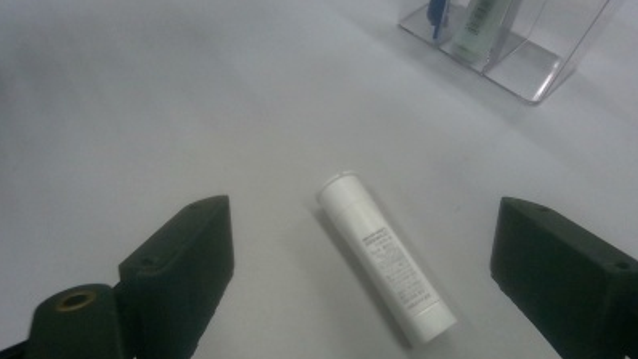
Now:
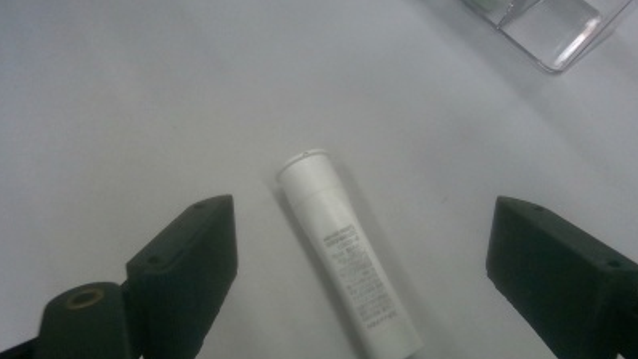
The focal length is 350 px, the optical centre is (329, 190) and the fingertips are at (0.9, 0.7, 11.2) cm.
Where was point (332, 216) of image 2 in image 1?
[367, 222]
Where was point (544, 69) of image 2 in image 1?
[524, 102]
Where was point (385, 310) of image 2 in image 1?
[421, 293]
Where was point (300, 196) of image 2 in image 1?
[339, 209]
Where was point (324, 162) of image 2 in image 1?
[355, 181]
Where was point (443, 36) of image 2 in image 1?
[438, 83]
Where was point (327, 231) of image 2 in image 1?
[365, 233]
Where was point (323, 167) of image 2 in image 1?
[355, 184]
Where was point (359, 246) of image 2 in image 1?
[393, 243]
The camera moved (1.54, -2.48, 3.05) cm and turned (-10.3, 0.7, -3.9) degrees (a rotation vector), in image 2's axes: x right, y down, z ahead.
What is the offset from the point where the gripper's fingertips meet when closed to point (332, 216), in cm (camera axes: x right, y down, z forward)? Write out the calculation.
Match in image 1: (367, 222)
Lens distortion: small
Corrected for the turn = (367, 222) rotated by (10.3, -0.7, 3.9) degrees = (363, 161)
Shift in y = 161 - 216 = -55 px
Pixels from centre = 161 - 190 = -29 px
Depth = (focal length * move down - pixels from centre * move ahead) / shift = (350 * (-2.48) - (-29) * 3.05) / (-55) = (-868 - (-88.45)) / (-55) = -779.55 / (-55) = 14.2 cm
Right of the camera = (x - centre x) * depth / focal length = (332 - 329) * 14.2 / 350 = 0.1 cm
Down from the camera = (y - centre y) * depth / focal length = (216 - 190) * 14.2 / 350 = 1.1 cm
From the fingertips = (right, down, depth) - fingertips = (0.1, 1.1, 14.2) - (0.9, 0.7, 11.2) = (-0.8, 0.4, 3.0) cm
Would closing now pinch that exact spot? no
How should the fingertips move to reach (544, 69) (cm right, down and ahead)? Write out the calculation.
Match in image 1: (524, 102)
Lens distortion: small
Corrected for the turn = (524, 102) rotated by (10.3, -0.7, 3.9) degrees = (538, 47)
Shift in y = 47 - 69 = -22 px
Pixels from centre = 47 - 190 = -143 px
Depth = (focal length * move down - pixels from centre * move ahead) / shift = (350 * (-2.48) - (-143) * 3.05) / (-22) = (-868 - (-436.15)) / (-22) = -431.85 / (-22) = 19.6 cm
Right of the camera ≈ 12.2 cm
Down from the camera ≈ -6.9 cm
From the fingertips = (right, down, depth) - fingertips = (12.2, -6.9, 19.6) - (0.9, 0.7, 11.2) = (11.3, -7.6, 8.4) cm
Would closing now pinch that exact spot? no
